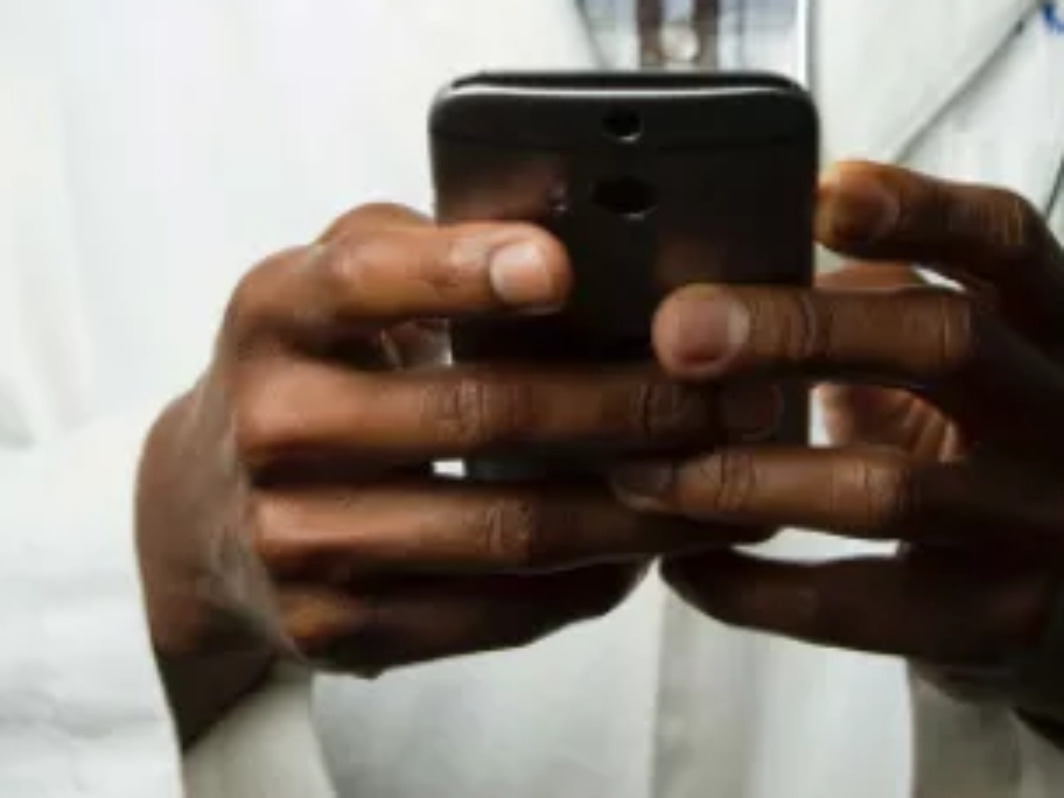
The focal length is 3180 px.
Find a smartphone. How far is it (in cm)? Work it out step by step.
Position in the image: (628, 201)
Edge pixels: (439, 218), (817, 176)
Size in pixels = √((817 - 439)² + (218 - 176)²) = 380 px
Actual size ≈ 7.1 cm
Depth = focal length × actual size / size in pixels = 3180 × 7.1 / 380 = 59.4 cm
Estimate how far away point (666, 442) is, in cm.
61.0
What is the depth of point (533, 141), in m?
0.59
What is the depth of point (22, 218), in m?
0.82
